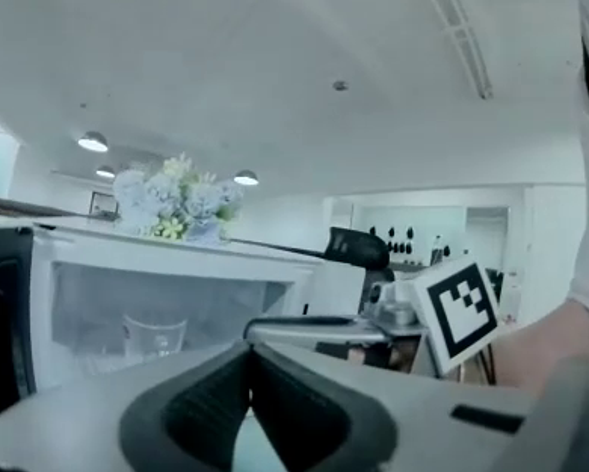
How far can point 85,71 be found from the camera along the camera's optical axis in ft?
6.832

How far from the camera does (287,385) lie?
0.076m

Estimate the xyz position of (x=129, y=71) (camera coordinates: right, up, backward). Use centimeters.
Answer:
(-244.0, 255.9, -242.8)

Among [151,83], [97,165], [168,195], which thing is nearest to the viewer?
[168,195]

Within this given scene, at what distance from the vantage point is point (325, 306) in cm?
33.8

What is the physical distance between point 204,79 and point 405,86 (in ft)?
10.343

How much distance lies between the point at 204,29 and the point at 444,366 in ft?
11.470

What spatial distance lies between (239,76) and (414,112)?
2.876m

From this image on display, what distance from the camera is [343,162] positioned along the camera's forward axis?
4.238m

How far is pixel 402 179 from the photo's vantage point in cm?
350.8

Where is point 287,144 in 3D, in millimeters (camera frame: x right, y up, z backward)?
(-119, 2129, -5077)

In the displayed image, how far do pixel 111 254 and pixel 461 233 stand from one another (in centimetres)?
563.5

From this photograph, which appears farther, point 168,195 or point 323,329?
point 168,195

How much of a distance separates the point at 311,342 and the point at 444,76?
4.066 meters

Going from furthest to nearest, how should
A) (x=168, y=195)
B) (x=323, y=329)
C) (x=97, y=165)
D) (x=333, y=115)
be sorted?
1. (x=97, y=165)
2. (x=333, y=115)
3. (x=168, y=195)
4. (x=323, y=329)

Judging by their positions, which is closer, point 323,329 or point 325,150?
point 323,329

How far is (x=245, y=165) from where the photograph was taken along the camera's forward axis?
6015mm

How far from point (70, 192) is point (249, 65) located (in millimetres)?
5907

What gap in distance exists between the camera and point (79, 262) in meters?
0.140

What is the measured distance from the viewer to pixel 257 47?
2.486 m

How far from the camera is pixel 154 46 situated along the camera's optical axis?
6.980ft

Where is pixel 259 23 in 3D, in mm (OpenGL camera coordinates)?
(-323, 2561, -2101)

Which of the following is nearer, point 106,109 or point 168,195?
point 168,195
